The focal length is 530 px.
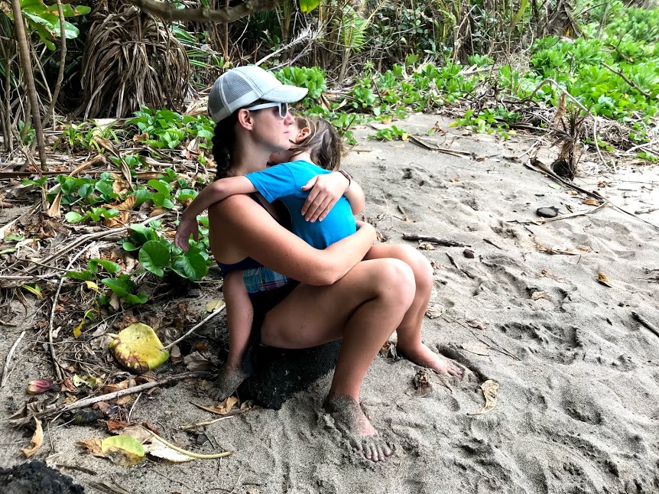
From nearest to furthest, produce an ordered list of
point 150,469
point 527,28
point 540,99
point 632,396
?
point 150,469 → point 632,396 → point 540,99 → point 527,28

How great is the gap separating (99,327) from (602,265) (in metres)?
2.68

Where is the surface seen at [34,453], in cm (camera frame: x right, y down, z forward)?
(-93, 65, 166)

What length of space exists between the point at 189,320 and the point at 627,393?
183 cm

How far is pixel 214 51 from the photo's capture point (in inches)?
220

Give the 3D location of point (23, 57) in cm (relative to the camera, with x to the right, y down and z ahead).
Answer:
(-150, -93, 259)

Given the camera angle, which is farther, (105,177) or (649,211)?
(649,211)

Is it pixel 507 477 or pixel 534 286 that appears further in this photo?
pixel 534 286

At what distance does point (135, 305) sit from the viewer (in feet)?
7.80

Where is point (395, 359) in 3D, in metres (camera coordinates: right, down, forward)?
(0.28, 0.48, 2.23)

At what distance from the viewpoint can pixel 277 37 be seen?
6.52 metres

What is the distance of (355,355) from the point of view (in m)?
1.81

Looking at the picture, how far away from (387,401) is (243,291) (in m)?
0.69

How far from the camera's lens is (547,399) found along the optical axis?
2014mm

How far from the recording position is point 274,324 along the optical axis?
1.92 meters

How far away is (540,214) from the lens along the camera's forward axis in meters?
3.65

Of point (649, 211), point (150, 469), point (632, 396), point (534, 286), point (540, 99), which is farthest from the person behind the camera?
point (540, 99)

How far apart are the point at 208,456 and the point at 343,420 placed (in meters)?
0.47

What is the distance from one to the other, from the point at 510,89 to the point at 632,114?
50.0 inches

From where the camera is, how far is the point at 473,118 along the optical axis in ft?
18.2

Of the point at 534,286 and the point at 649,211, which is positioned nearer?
the point at 534,286

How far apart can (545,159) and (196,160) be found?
3066mm

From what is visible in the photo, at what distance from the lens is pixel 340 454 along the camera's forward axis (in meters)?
1.77
